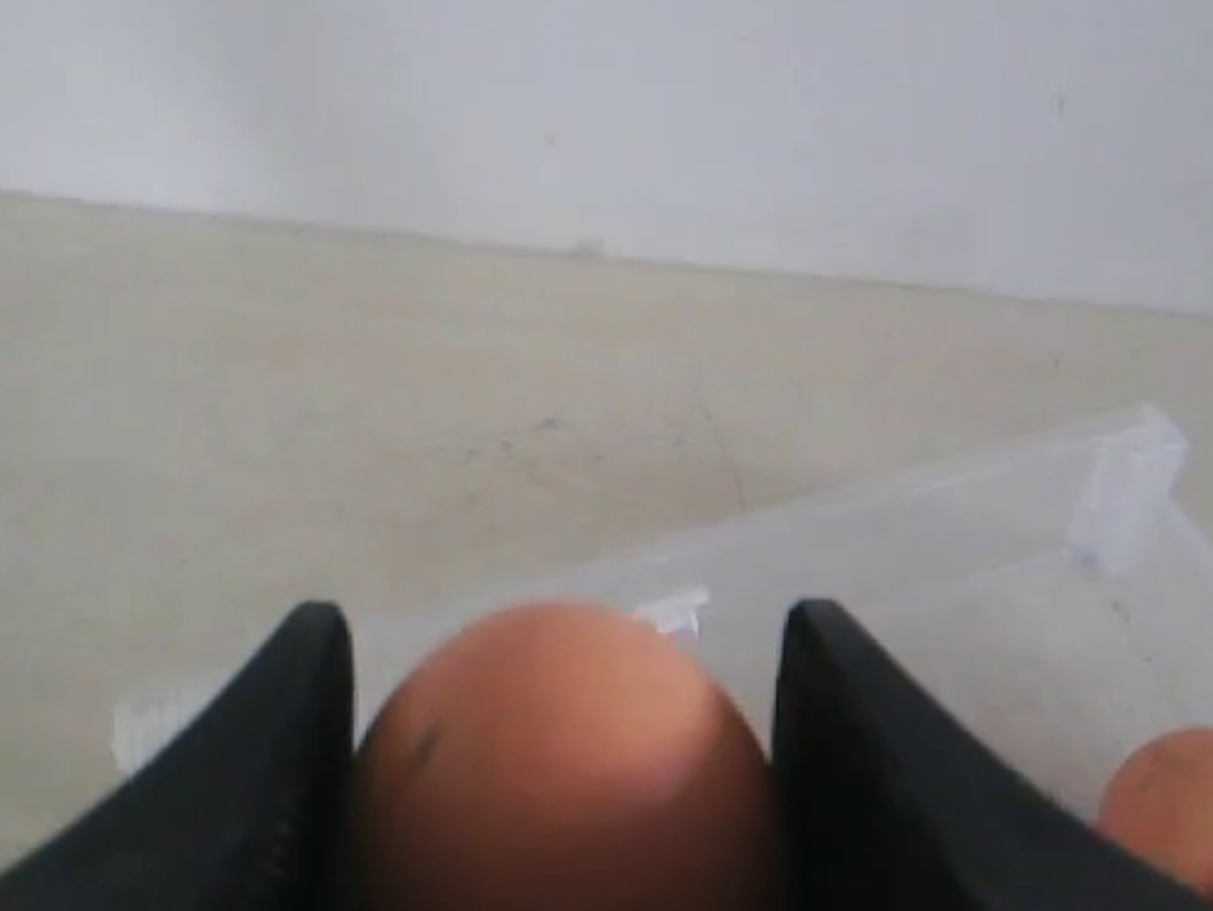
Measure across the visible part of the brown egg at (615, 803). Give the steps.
Physical span ≈ 3.6 cm
Endpoints: (350, 803), (777, 803)
Span in the image = 777 - 350 = 427 px
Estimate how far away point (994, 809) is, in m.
0.080
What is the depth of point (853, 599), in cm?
43.9
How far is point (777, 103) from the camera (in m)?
0.521
